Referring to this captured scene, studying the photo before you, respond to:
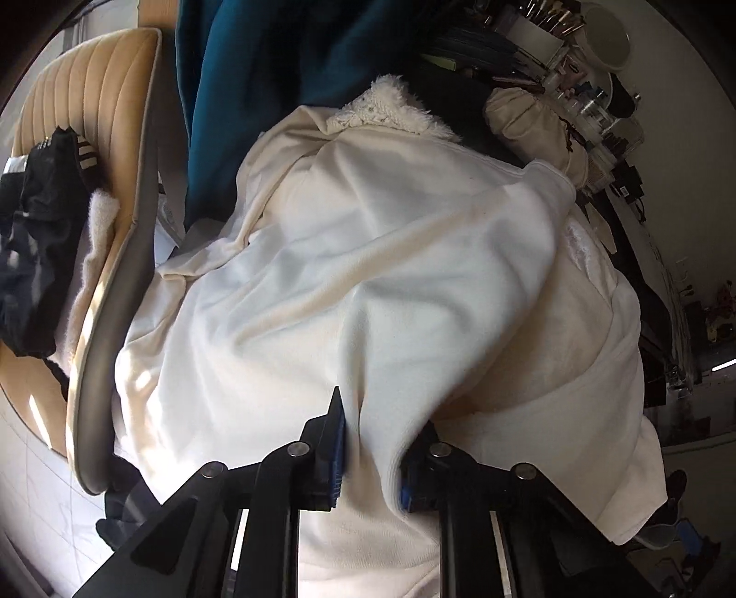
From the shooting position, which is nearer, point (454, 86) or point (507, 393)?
point (507, 393)

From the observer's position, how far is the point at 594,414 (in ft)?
0.350

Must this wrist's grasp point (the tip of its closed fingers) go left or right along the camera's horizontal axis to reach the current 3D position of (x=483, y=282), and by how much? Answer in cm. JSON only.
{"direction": "right", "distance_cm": 5.2}

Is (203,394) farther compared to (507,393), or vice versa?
(203,394)

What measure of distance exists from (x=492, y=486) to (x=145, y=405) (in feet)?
0.837

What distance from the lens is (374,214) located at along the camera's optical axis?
0.581 ft

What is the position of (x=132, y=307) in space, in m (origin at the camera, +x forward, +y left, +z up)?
(0.230, 0.260, 0.014)

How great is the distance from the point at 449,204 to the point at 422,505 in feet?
0.505

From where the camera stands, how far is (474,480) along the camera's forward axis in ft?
0.208

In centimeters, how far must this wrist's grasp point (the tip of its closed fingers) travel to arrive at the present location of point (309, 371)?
3.1

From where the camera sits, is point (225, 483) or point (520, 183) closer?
point (225, 483)

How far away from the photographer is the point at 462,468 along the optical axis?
2.69 inches

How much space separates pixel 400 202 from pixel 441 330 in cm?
11.0

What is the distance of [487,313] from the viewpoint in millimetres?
110

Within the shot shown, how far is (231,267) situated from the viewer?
0.731ft

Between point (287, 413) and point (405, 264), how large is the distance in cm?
10.0

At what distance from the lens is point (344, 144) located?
217 mm

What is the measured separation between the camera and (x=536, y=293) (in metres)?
0.123

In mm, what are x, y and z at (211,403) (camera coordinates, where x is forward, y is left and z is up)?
(160, 104, -55)

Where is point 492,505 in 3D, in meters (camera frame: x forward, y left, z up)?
(0.060, -0.034, -0.052)

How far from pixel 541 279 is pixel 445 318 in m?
0.065

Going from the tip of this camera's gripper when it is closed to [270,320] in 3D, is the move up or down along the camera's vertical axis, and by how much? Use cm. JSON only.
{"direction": "up", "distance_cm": 3.4}

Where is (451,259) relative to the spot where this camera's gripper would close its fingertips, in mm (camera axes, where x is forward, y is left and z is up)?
(6, -42, 65)

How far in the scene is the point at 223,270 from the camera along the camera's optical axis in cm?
22.9

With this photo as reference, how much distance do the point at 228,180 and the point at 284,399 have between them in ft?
0.879

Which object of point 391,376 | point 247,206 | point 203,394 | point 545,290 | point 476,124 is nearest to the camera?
point 391,376

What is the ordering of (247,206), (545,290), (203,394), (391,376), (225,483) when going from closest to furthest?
1. (225,483)
2. (391,376)
3. (545,290)
4. (203,394)
5. (247,206)
